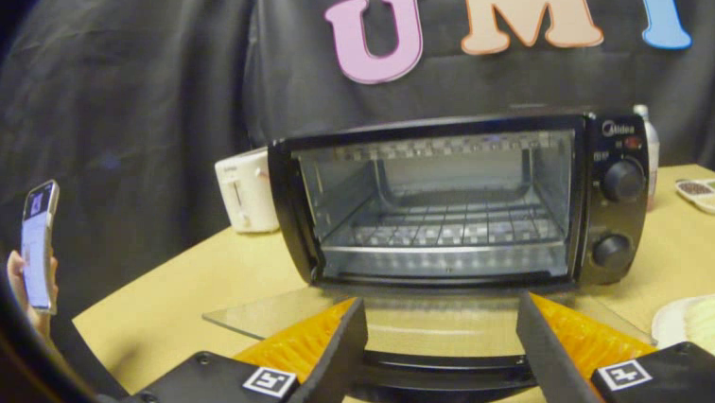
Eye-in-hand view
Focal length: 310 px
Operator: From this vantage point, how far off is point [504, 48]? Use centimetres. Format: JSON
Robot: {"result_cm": 58.7}
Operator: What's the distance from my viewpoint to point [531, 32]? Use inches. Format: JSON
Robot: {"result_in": 21.1}
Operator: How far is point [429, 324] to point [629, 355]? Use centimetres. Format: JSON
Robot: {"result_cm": 24.5}
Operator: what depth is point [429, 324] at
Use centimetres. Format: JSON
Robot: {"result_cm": 29.0}
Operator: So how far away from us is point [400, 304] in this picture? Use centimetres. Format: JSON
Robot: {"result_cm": 33.7}
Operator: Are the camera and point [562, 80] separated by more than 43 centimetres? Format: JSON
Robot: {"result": true}
